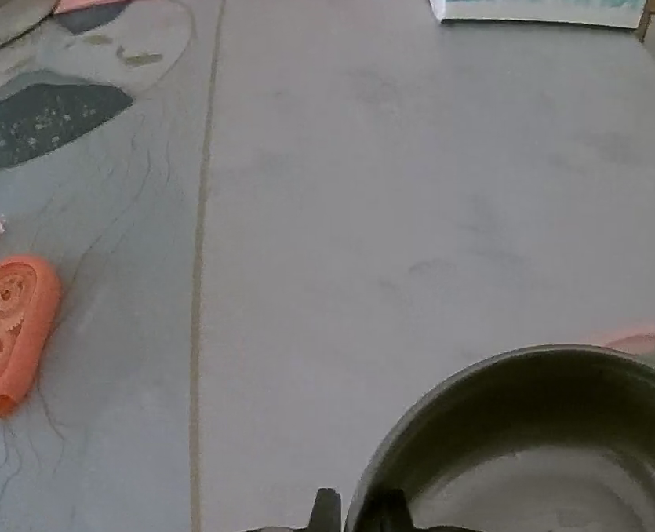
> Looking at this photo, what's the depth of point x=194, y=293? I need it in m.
0.270 metres
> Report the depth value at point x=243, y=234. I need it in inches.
11.4 inches
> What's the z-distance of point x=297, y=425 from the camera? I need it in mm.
226 millimetres
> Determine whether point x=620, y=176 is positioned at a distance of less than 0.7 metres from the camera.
yes
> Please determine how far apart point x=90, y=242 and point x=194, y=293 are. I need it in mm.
75 millimetres
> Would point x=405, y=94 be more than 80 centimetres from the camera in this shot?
no
